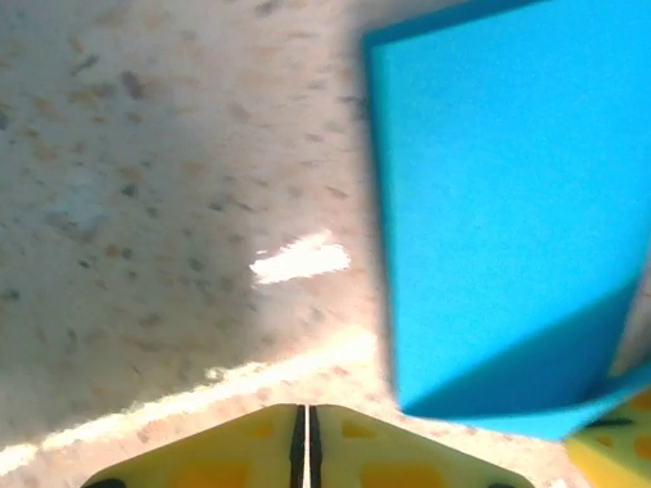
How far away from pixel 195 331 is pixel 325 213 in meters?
0.032

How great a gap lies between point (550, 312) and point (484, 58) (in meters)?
0.084

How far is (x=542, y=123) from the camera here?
105mm

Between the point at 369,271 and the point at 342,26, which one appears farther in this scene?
the point at 369,271

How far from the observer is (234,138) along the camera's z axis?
7.6 centimetres

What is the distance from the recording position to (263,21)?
0.070 meters

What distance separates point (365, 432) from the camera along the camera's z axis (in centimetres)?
7.7

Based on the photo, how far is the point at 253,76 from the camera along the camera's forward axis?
0.073 m

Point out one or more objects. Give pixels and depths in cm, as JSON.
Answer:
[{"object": "paper", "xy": [519, 193], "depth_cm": 11.3}]

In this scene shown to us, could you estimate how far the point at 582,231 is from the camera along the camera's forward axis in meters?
0.133

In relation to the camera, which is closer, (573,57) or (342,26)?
(342,26)

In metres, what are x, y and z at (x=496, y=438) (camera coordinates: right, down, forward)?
(0.058, 0.066, 0.173)

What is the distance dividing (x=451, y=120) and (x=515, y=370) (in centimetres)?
9.0

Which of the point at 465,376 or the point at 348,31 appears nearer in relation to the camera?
the point at 348,31

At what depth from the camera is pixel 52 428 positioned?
84mm

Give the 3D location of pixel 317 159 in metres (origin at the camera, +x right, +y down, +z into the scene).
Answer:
(-0.001, -0.014, 0.085)

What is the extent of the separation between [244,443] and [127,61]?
5.5 cm

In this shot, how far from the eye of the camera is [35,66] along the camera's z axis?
5.9 centimetres
